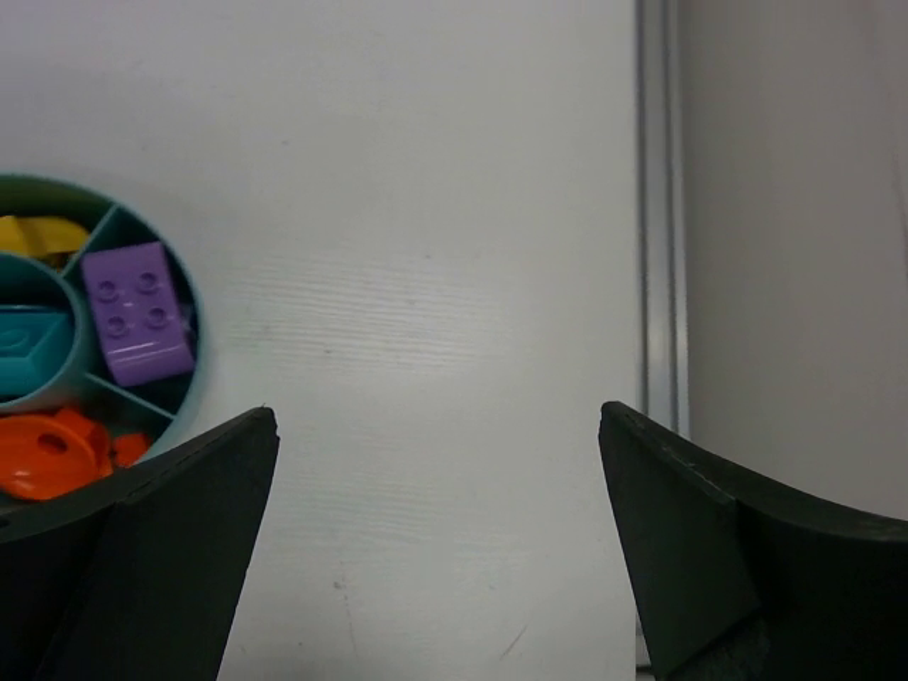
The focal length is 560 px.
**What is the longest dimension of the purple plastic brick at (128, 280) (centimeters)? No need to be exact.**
Estimated 6 centimeters.

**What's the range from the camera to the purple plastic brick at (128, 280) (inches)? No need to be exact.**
Close to 9 inches.

